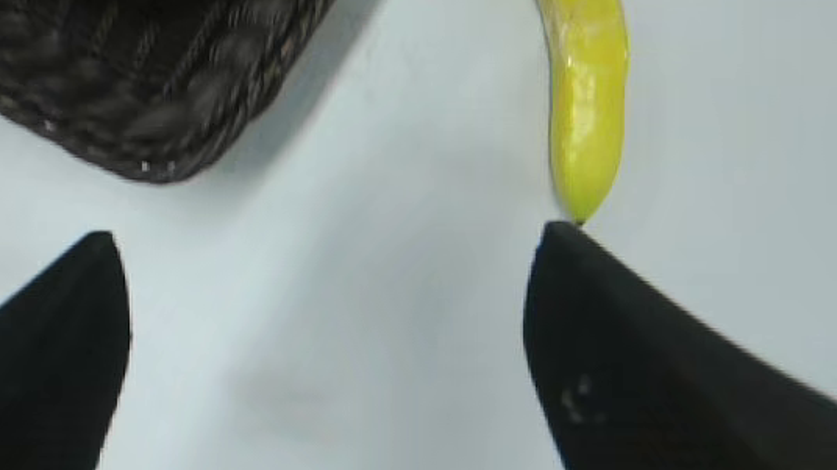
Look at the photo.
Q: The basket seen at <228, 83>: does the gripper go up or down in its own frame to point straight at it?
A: Down.
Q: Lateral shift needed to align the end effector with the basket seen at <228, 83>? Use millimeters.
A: 35 mm to the left.
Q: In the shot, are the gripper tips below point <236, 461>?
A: No.
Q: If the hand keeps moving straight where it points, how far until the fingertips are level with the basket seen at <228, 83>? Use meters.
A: 0.166 m.
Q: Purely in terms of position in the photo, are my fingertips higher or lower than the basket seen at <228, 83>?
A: Lower.
